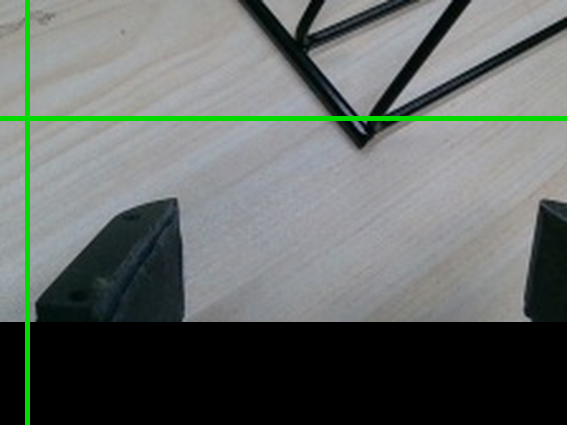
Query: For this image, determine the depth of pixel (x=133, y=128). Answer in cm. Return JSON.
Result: {"answer_cm": 14.6}
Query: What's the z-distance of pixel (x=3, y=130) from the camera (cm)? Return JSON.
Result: {"answer_cm": 14.3}
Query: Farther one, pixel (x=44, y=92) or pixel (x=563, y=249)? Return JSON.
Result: {"answer": "pixel (x=44, y=92)"}
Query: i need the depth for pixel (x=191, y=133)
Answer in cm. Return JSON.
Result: {"answer_cm": 14.6}
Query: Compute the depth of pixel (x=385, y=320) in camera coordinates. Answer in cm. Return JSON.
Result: {"answer_cm": 12.5}
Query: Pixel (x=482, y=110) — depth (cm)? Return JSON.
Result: {"answer_cm": 15.7}
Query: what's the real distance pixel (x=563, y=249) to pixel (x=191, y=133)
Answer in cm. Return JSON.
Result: {"answer_cm": 9.5}
